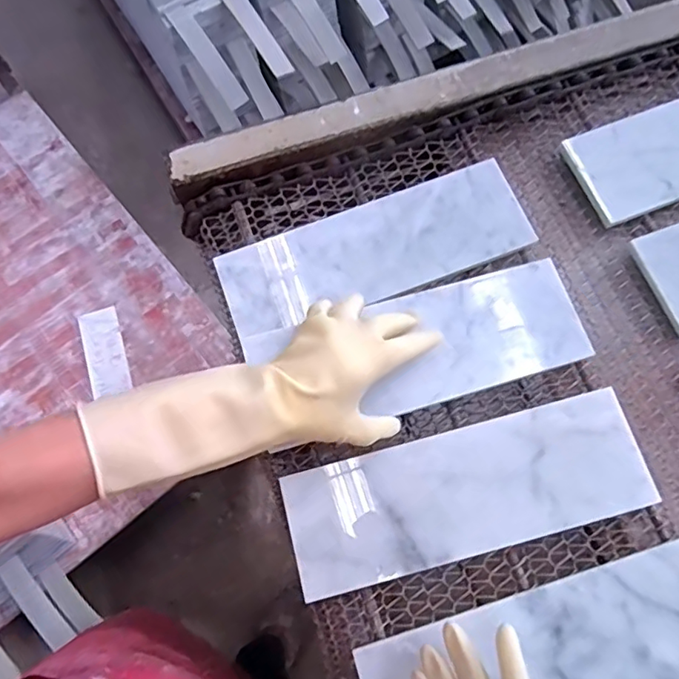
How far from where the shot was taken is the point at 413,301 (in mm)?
518

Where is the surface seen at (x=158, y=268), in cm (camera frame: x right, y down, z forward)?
(-40.8, -15.9, 123.6)

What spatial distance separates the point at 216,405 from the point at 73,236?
1068mm

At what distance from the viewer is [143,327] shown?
116.6 centimetres

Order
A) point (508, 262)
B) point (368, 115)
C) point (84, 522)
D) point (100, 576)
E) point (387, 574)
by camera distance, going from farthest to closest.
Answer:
point (100, 576)
point (84, 522)
point (368, 115)
point (508, 262)
point (387, 574)

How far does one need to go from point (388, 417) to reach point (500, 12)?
1.318 metres

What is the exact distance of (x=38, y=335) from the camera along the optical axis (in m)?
1.168

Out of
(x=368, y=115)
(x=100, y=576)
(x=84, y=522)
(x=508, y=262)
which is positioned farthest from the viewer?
(x=100, y=576)

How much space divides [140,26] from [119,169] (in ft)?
1.281

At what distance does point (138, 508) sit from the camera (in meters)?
1.058

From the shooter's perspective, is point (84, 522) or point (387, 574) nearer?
point (387, 574)

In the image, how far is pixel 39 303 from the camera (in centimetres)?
120.9

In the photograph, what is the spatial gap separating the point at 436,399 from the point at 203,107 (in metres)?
0.935

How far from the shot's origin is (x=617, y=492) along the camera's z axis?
47.3 centimetres

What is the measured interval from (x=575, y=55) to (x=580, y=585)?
56.6 centimetres

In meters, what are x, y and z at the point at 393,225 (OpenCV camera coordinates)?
(0.055, -0.117, 0.563)

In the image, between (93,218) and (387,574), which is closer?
(387,574)

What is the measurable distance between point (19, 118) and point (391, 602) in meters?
1.477

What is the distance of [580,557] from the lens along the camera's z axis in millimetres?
474

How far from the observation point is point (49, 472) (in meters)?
0.340

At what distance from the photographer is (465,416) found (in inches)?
20.28

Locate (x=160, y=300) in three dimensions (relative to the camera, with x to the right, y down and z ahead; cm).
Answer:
(-39.1, -8.5, 120.1)
